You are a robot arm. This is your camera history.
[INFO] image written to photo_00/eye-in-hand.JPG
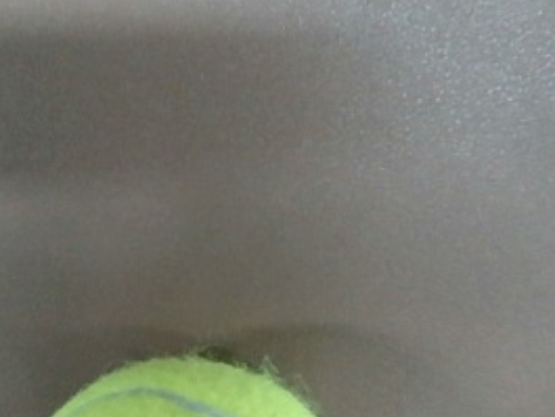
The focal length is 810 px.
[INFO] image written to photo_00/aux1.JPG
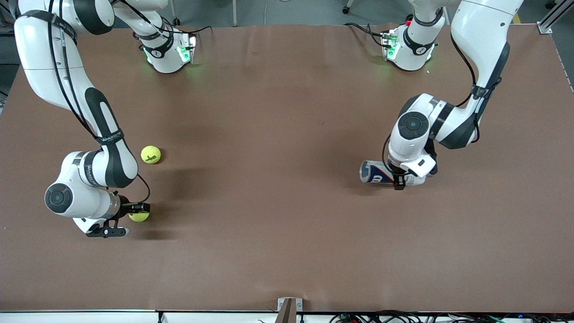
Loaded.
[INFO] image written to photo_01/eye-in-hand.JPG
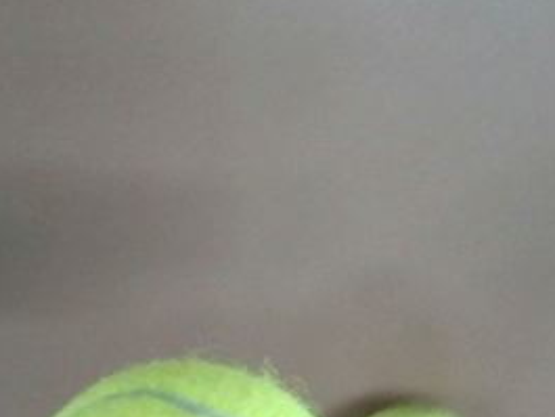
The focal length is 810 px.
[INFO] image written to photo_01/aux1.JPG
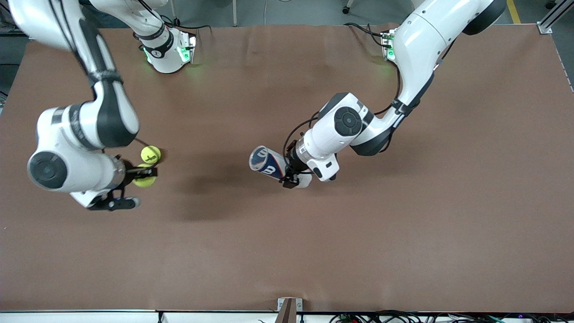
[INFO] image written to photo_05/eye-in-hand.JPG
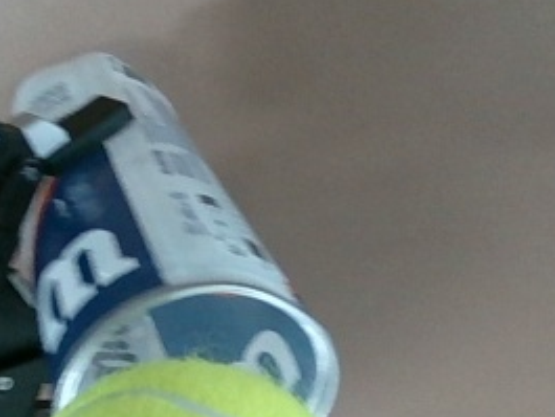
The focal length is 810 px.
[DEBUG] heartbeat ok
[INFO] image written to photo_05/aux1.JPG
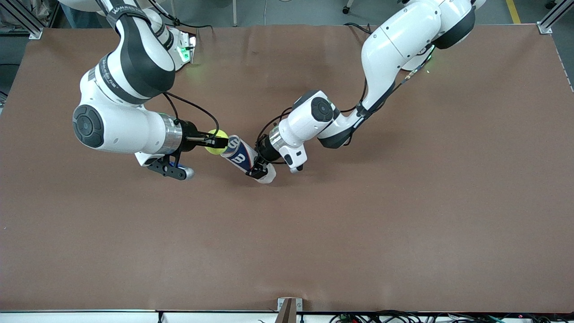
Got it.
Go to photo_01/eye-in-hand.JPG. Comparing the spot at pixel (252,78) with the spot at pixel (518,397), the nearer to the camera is the spot at pixel (252,78).
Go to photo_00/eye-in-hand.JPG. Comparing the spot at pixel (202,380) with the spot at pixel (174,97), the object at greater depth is the spot at pixel (174,97).
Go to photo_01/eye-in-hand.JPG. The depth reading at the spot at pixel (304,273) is 374 millimeters.
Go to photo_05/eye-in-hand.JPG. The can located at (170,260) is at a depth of 208 millimeters.
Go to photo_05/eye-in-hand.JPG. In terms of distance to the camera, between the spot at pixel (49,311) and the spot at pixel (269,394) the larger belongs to the spot at pixel (49,311).
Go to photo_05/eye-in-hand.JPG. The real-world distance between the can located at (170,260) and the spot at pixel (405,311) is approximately 299 millimeters.
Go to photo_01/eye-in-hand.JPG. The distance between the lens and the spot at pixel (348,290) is 378 millimeters.
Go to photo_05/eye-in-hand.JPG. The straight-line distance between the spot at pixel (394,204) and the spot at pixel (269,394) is 320 millimeters.
